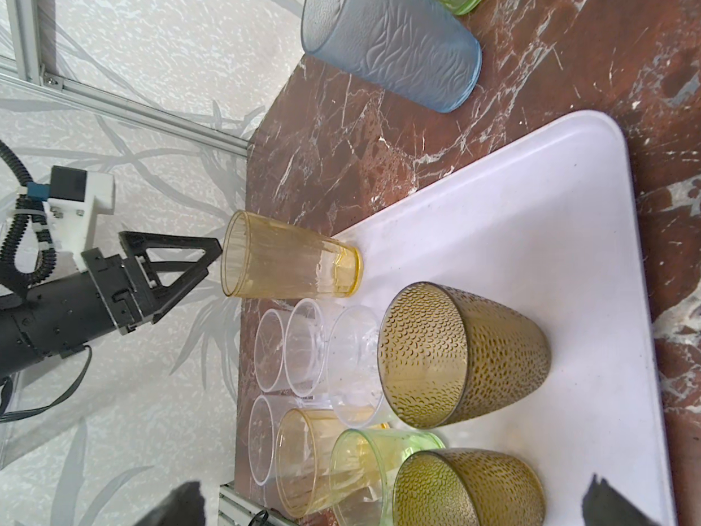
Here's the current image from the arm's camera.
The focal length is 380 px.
The distance from the fingertips to the tall blue-grey tumbler is 28 cm.
Along the gripper's pointing direction, the tray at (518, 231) lies ahead of the fingertips by 21 cm.
With the gripper as reference, the tray sits to the right.
